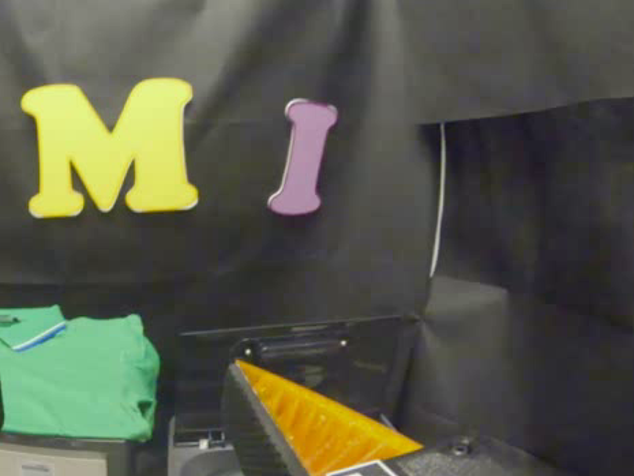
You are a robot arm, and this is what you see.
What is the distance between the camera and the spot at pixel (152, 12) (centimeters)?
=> 84.9 cm
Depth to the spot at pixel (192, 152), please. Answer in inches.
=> 37.4 in
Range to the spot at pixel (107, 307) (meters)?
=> 0.942 m
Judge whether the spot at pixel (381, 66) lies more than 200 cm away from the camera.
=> no
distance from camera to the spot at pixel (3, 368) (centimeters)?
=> 37.3 cm
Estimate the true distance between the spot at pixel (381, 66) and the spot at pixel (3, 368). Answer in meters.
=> 1.135 m
